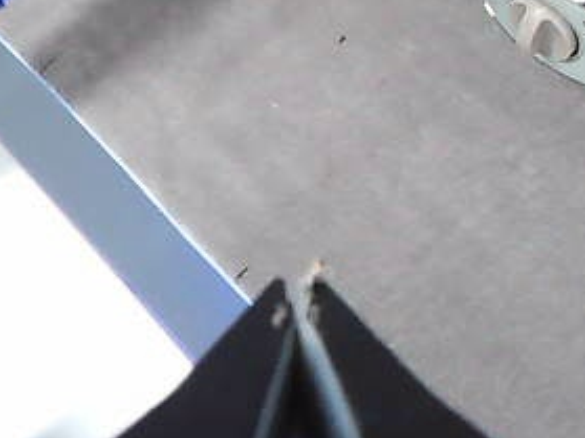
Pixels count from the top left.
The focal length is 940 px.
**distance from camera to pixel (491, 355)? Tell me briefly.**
From the viewpoint of this photo, pixel (491, 355) is 48.9cm away.

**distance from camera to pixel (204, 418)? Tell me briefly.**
From the viewpoint of this photo, pixel (204, 418) is 9.2cm away.

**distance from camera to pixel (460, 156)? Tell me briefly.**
From the viewpoint of this photo, pixel (460, 156) is 53.2cm away.

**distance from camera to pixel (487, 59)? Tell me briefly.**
From the viewpoint of this photo, pixel (487, 59) is 54.8cm away.

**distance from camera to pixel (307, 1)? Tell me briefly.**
From the viewpoint of this photo, pixel (307, 1) is 60.2cm away.

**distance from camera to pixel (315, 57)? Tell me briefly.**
From the viewpoint of this photo, pixel (315, 57) is 58.5cm away.

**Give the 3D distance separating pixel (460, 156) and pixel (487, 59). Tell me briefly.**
The real-world distance between pixel (460, 156) and pixel (487, 59) is approximately 6.3cm.

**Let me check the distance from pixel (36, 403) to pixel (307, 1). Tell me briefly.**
Going straight from pixel (36, 403) to pixel (307, 1) covers 29.5cm.

